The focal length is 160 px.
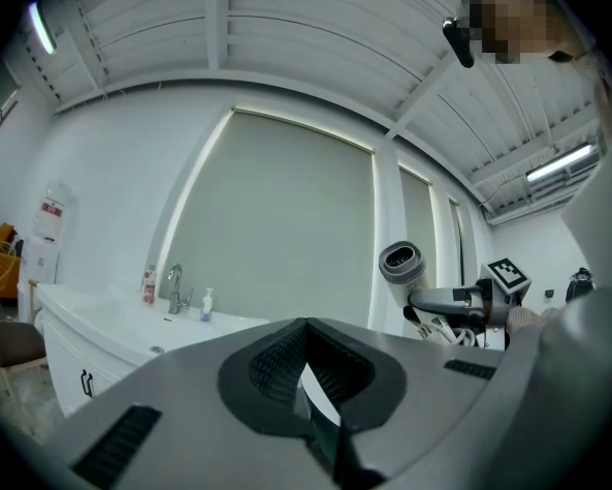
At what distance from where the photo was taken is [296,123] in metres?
1.289

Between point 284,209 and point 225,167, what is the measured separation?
1.859 ft

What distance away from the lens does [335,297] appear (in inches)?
42.95

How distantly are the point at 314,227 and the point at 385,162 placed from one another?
3.260 feet

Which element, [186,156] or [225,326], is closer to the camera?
[225,326]

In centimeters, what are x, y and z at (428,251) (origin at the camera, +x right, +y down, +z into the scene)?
(136.5, 7.7, 147.7)

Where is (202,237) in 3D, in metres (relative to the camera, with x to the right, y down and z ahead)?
(-0.675, -0.050, 0.911)

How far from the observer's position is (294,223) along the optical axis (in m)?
1.109

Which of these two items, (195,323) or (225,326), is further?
(225,326)

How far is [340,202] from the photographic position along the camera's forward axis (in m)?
1.258

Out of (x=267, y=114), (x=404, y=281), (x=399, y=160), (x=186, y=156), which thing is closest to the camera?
(x=404, y=281)

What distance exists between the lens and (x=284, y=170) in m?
1.174

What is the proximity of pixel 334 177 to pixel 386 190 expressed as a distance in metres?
0.479

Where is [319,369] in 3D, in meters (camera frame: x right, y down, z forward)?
(0.009, 0.082, 0.087)

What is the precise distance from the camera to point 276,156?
46.38 inches

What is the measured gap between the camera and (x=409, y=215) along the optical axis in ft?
4.824

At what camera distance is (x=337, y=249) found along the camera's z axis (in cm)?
116.8

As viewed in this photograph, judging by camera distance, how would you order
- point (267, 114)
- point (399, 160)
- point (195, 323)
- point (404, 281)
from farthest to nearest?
point (399, 160)
point (267, 114)
point (195, 323)
point (404, 281)

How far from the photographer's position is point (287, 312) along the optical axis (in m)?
0.974

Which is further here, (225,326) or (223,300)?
(223,300)

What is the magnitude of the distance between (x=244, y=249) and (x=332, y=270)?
637 mm

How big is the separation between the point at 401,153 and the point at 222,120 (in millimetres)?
1864

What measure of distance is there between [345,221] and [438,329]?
1126mm
